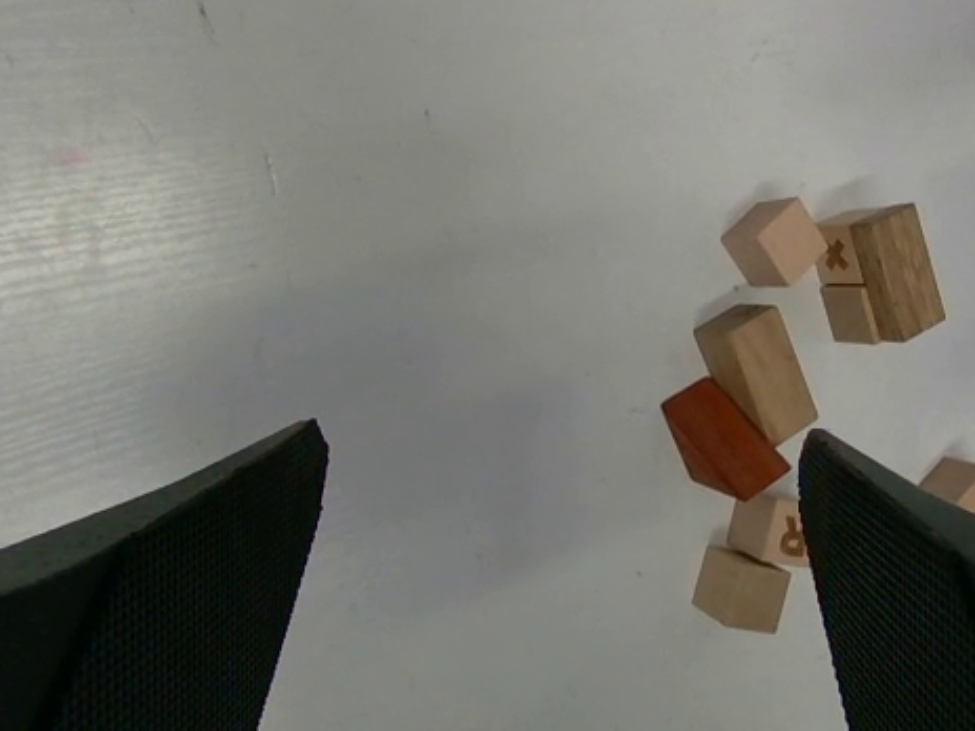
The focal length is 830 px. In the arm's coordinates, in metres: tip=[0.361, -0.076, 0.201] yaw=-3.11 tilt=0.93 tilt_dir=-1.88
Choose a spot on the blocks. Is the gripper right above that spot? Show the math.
Blocks: pixel (757, 368)
Going straight down, the gripper lands at: (376, 371)
Gap right in the image ≈ 0.162 m
Gap up in the image ≈ 0.001 m
Image right, in the arm's axes = (cos(yaw), sin(yaw)) = (cos(-3.11), sin(-3.11)) = (-1.000, -0.032)
Image up, in the arm's axes = (-sin(yaw), cos(yaw)) = (0.032, -1.000)
Move = gap right * image right + gap up * image up = 0.162 * (-1.000, -0.032) + 0.001 * (0.032, -1.000) = (-0.162, -0.006) m
New position = tip + move = (0.361, -0.076) + (-0.162, -0.006) = (0.199, -0.082) m
Distance to move = sqrt((-0.162)^2 + (-0.006)^2) = 0.162 m
Lined up (within 0.02 m)? 0.162 >= 0.02, so no
